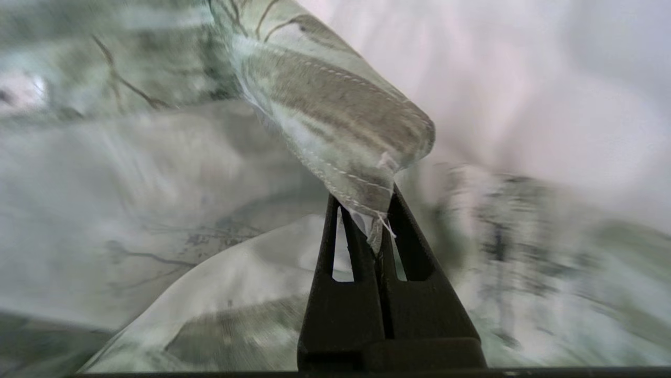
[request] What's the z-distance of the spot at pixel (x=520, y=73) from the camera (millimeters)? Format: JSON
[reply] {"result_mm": 168}
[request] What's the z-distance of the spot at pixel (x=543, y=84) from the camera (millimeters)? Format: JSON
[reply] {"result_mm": 160}
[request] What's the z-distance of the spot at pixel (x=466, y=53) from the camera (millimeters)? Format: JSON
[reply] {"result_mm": 187}
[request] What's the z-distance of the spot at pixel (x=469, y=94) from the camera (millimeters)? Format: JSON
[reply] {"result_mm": 187}
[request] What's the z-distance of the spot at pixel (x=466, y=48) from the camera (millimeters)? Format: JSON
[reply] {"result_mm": 186}
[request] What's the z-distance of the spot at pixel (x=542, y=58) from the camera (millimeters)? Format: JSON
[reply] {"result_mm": 160}
